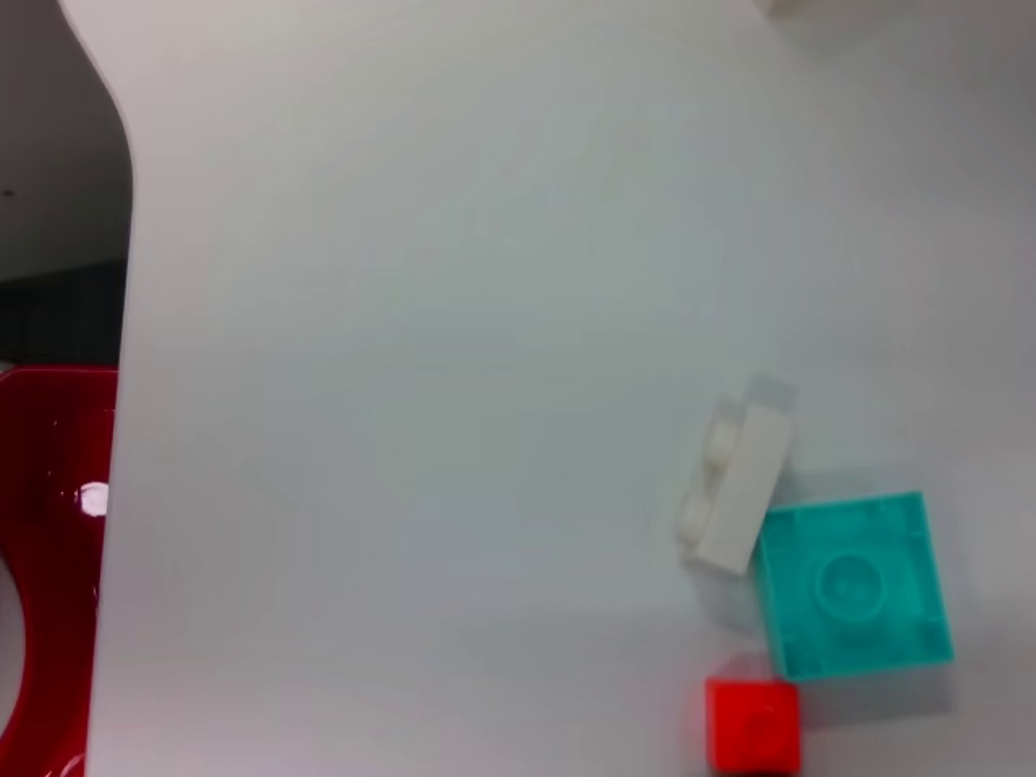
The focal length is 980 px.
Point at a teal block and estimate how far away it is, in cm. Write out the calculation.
Position in the image: (850, 585)
Opposite edges: (759, 599), (938, 574)
Size in the image = sqrt((938 - 759)^2 + (599 - 574)^2) = 181 px
Real size ≈ 3.3 cm
Depth = focal length * real size / size in the image = 980 * 3.3 / 181 = 17.9 cm
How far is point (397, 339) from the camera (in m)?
0.202
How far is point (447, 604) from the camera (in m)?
0.192
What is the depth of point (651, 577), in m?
0.193
